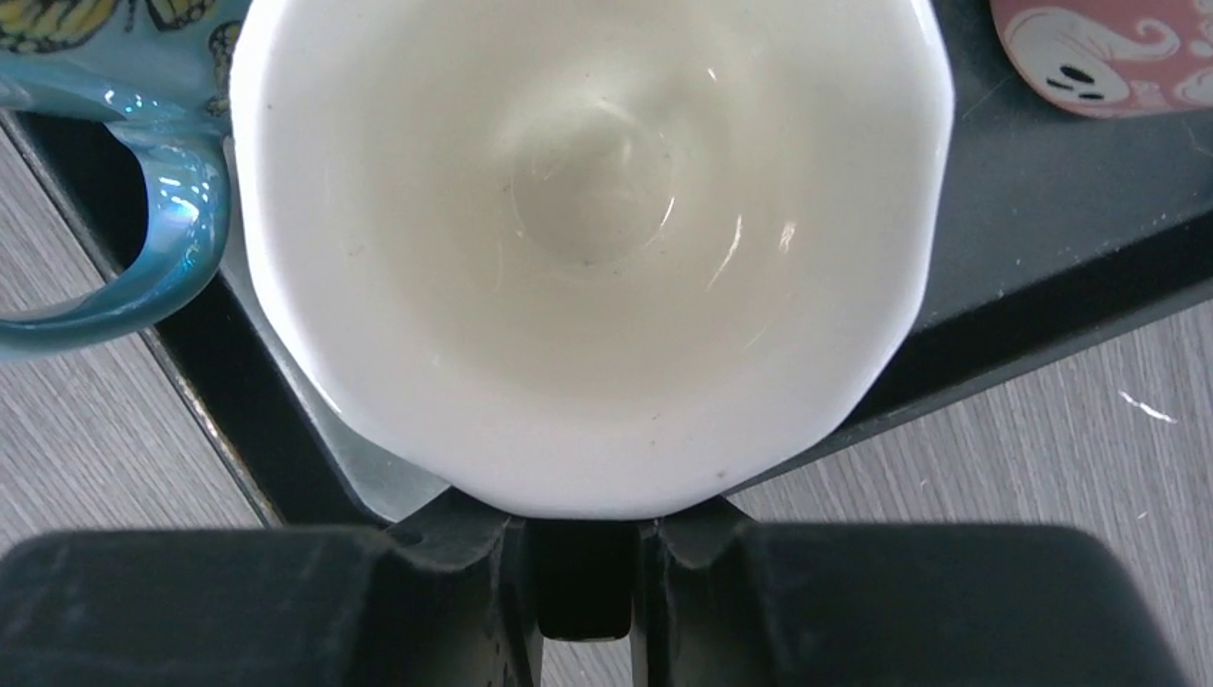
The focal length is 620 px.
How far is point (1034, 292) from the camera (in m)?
0.194
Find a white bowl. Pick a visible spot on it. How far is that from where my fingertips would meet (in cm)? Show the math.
Where the fingertips would meet: at (586, 426), depth ~ 14.9 cm
White bowl: at (591, 199), depth ~ 11.9 cm
Forward = object depth - fingertip depth = 11.9 - 14.9 = -3.0 cm
Right of the fingertips ~ 0.2 cm
Down from the fingertips ~ -4.7 cm
Total distance = sqrt(forward**2 + right**2 + down**2) = sqrt((-3.0)**2 + 0.2**2 + (-4.7)**2) = 5.6 cm
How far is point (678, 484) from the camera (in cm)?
8.2
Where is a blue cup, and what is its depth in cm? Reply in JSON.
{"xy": [119, 63], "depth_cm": 9.2}
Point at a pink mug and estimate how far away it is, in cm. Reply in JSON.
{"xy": [1113, 56], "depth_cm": 14.3}
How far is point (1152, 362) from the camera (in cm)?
20.7
